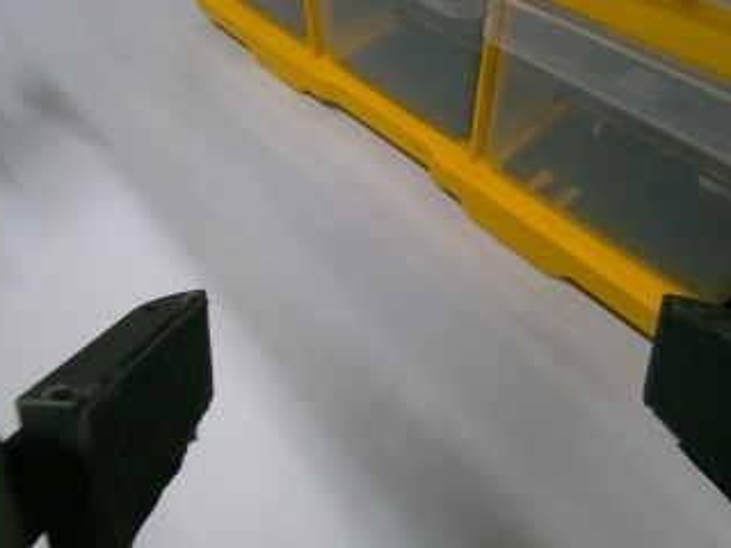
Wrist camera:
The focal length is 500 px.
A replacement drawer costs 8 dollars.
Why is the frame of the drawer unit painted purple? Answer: The frame isn't purple; it's yellow.
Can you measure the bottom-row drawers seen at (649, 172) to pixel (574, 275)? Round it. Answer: Around 5 centimetres.
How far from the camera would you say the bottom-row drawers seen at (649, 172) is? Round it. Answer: Around 16 centimetres.
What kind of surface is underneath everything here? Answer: It's a smooth, plain surface that looks white or light grey.
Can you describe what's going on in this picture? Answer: Two dark gripper fingers reach in from the left and right edges over a mostly empty pale surface. Behind them, at the upper right, is part of a yellow-framed storage unit with see-through drawers.
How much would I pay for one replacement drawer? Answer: One replacement drawer costs 8 dollars.
